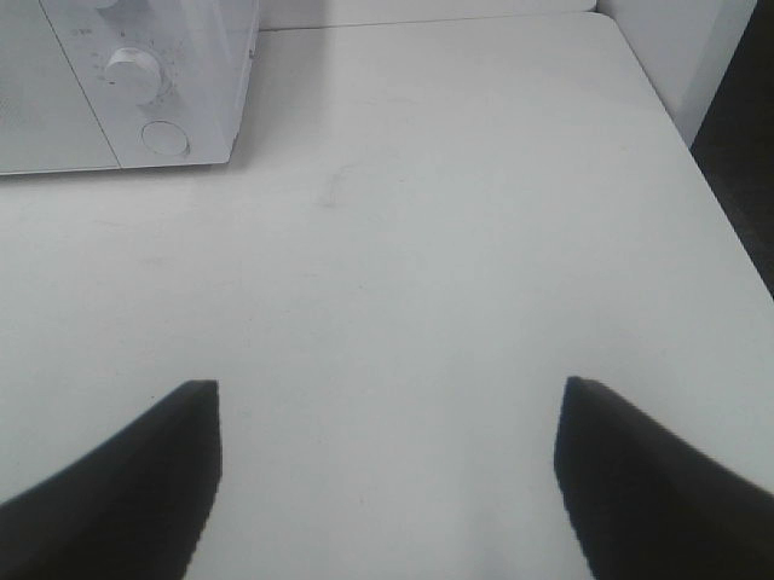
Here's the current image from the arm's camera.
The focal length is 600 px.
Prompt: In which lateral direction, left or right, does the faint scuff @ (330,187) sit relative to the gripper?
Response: left

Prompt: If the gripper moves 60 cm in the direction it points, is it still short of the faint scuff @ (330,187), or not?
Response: No.

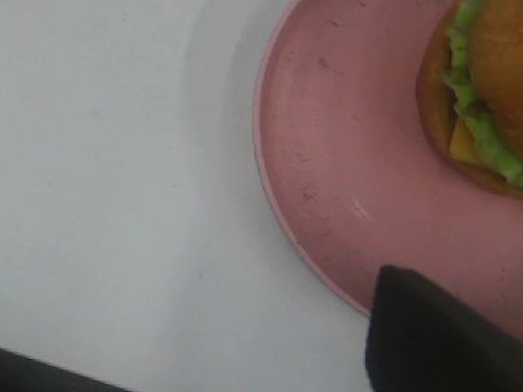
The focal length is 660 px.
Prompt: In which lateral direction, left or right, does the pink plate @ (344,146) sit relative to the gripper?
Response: right

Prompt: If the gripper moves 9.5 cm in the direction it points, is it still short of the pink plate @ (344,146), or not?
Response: Yes.

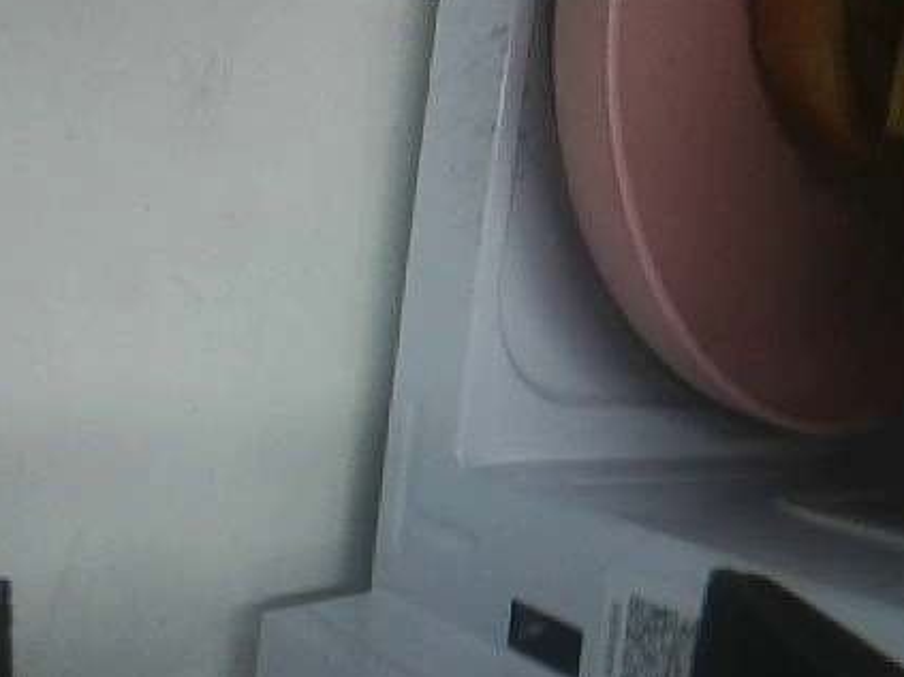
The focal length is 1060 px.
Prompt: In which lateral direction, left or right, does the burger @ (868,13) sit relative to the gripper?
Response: right

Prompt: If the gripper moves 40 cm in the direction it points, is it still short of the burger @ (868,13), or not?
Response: No.

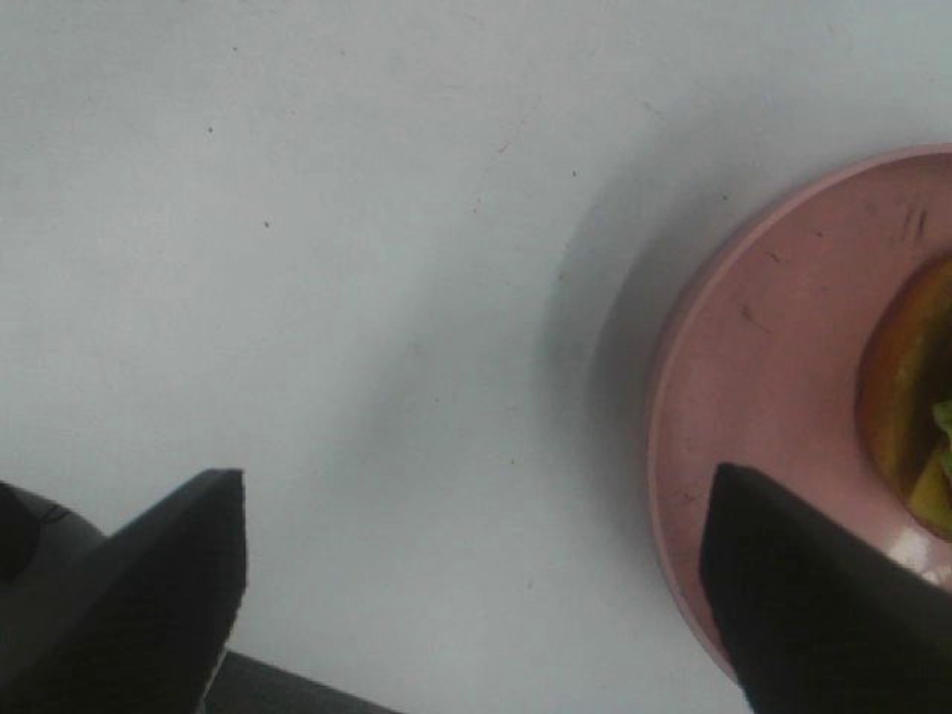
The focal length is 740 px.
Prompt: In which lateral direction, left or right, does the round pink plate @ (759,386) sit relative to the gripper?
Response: right

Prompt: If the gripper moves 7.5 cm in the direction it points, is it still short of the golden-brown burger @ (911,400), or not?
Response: Yes.

